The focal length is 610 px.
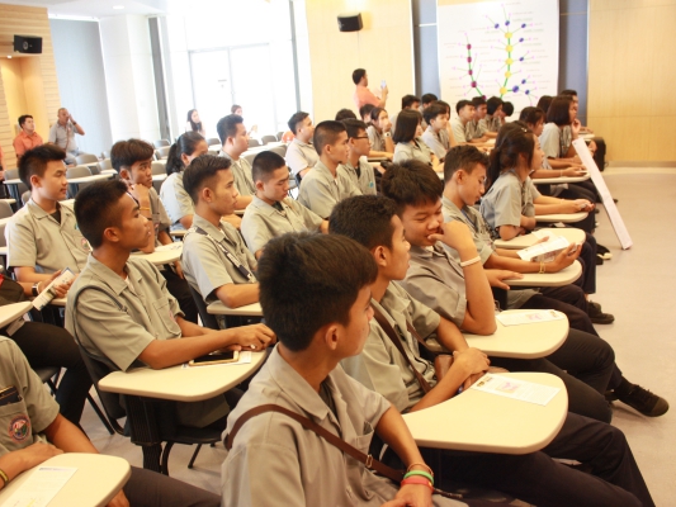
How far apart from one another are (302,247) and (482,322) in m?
1.06

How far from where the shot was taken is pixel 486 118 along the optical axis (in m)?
9.56

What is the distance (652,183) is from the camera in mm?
8577

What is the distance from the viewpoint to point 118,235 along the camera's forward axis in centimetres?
211

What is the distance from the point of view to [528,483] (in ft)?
5.42

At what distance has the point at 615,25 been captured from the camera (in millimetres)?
9742

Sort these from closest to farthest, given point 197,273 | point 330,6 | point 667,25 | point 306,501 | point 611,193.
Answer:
point 306,501
point 197,273
point 611,193
point 667,25
point 330,6

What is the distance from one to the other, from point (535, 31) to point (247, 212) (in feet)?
27.6

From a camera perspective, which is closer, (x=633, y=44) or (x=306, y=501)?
(x=306, y=501)

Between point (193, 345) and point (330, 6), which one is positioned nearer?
point (193, 345)

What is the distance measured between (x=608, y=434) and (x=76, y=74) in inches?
523

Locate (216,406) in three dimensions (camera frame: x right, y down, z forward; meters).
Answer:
(-0.41, 0.51, 2.04)

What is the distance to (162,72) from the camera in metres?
13.8

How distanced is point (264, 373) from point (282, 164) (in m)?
2.17

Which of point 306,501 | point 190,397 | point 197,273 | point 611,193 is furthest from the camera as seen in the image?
point 611,193

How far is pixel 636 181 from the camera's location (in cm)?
874

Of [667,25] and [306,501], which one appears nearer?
[306,501]

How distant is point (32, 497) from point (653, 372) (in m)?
3.03

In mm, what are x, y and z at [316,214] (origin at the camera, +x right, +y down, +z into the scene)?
(-150, -267, 4244)

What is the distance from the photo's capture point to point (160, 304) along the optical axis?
2265mm

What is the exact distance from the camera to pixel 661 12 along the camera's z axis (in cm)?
945

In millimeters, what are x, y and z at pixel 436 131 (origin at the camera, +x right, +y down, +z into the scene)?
(1203, -1490, 7510)

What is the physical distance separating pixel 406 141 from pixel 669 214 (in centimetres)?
295
